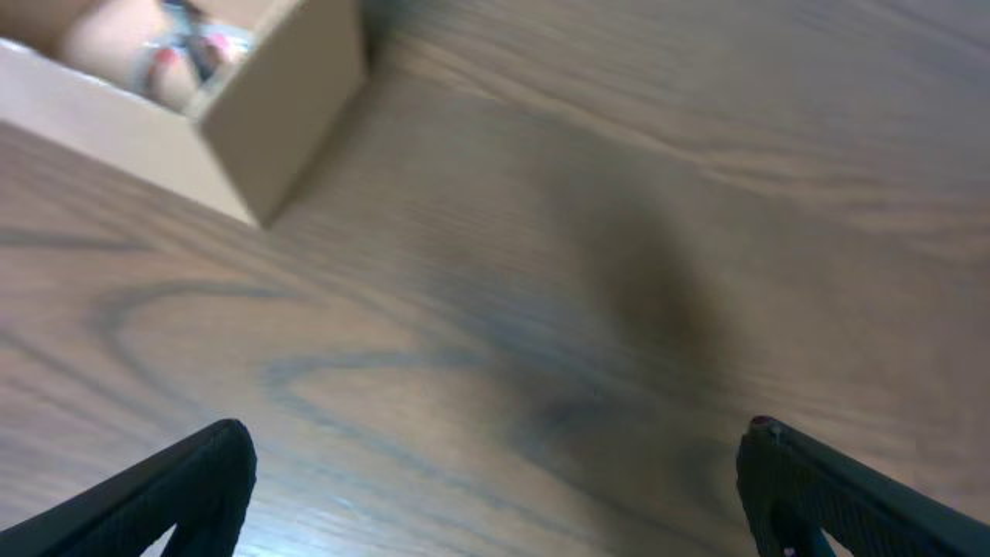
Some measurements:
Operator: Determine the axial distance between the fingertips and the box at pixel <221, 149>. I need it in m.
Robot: 0.164 m.
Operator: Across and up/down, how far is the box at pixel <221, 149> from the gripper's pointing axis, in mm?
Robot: Left 126 mm / up 28 mm.
